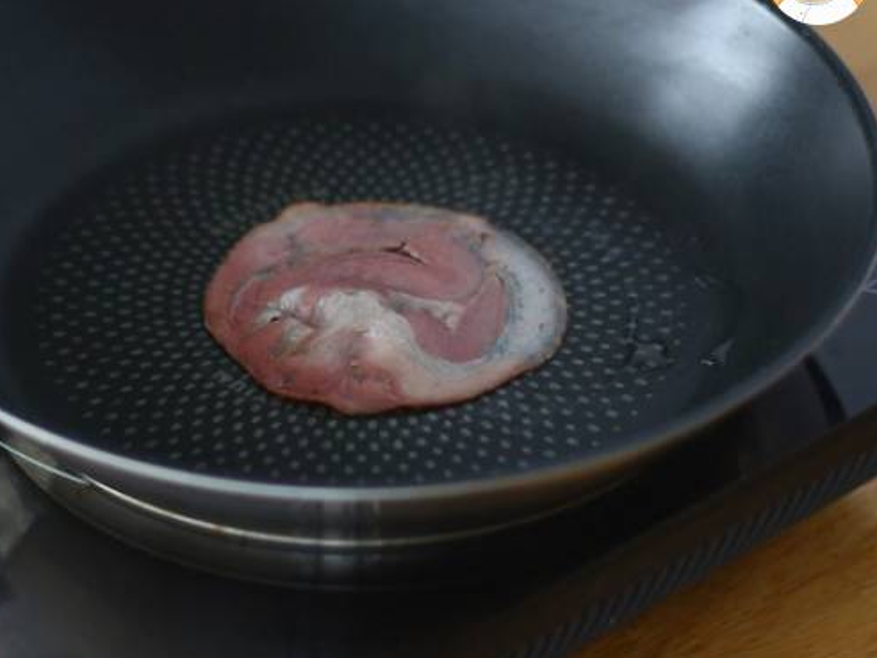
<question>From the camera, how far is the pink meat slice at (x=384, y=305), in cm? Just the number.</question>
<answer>58.3</answer>
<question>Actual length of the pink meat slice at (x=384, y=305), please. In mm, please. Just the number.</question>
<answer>93</answer>
